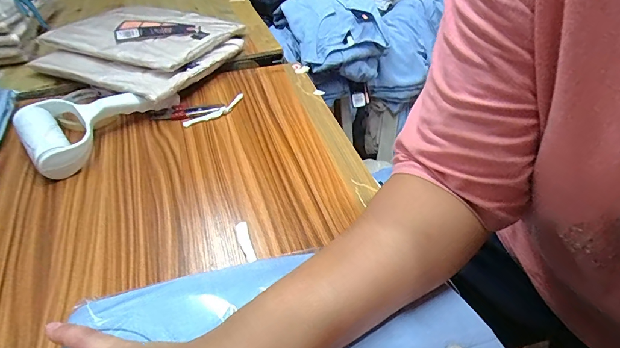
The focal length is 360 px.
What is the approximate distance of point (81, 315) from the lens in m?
0.23

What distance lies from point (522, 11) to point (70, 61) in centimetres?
57.5

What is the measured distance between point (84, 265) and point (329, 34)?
0.68 meters

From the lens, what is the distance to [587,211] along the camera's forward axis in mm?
220

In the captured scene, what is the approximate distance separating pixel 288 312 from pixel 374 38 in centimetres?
78.8

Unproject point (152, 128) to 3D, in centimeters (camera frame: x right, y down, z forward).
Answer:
(-21.2, -6.1, 47.8)

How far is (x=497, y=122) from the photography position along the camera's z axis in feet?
0.74

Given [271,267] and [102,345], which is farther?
[271,267]

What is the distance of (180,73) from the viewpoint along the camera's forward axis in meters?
0.50

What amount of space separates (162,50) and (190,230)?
0.950 ft

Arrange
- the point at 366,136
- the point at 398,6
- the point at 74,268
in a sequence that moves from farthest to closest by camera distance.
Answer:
the point at 366,136 → the point at 398,6 → the point at 74,268

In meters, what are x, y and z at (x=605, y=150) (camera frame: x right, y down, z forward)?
(0.157, -0.012, 0.193)

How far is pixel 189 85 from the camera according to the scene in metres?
0.52

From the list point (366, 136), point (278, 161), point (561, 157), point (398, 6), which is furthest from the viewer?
point (366, 136)

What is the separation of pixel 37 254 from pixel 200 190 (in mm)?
164

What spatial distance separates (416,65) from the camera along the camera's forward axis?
3.308 feet

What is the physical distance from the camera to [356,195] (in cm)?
40.9

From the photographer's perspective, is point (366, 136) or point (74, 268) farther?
point (366, 136)

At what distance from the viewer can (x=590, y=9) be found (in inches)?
6.57

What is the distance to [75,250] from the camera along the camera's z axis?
0.34 metres

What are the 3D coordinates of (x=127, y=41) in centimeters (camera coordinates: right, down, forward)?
(-27.5, -20.0, 53.6)

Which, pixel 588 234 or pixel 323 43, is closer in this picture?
pixel 588 234

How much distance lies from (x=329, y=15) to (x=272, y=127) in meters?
0.45
